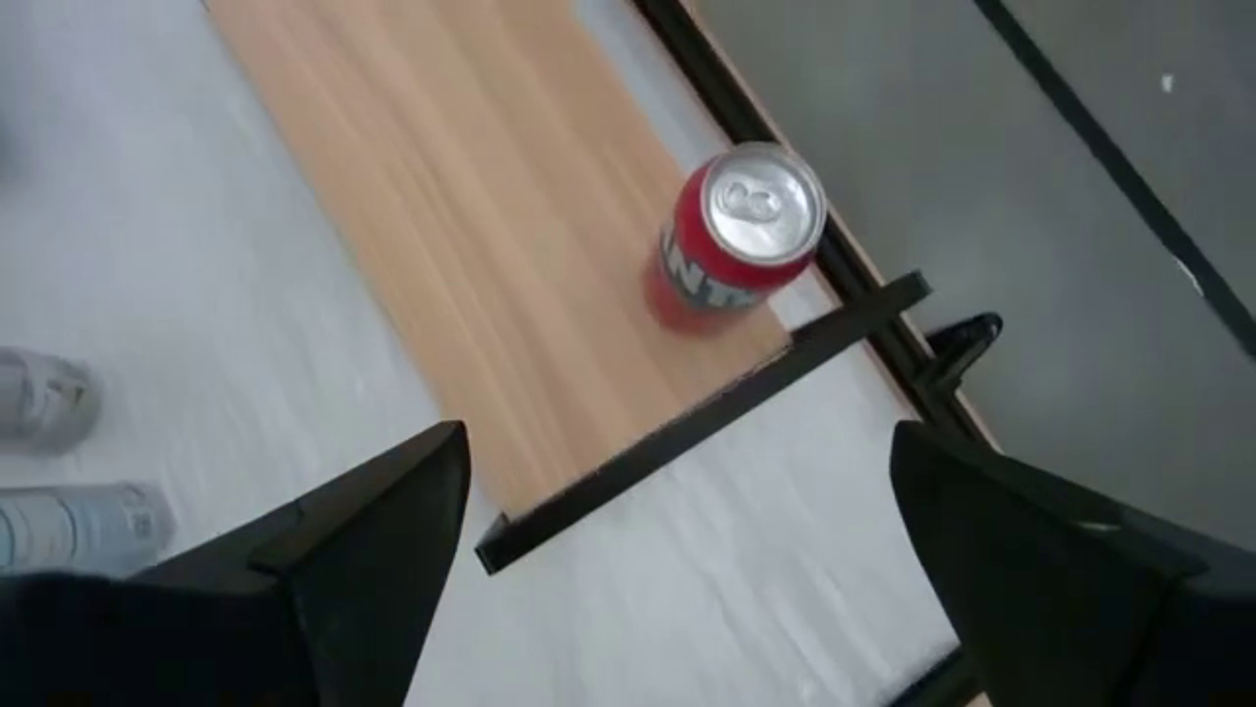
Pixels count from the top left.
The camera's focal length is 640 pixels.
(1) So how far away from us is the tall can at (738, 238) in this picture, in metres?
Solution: 0.266
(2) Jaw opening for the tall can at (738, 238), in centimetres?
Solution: 6.0
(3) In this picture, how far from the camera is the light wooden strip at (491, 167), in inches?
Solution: 15.3
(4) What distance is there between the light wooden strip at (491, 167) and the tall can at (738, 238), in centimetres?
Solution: 19.0
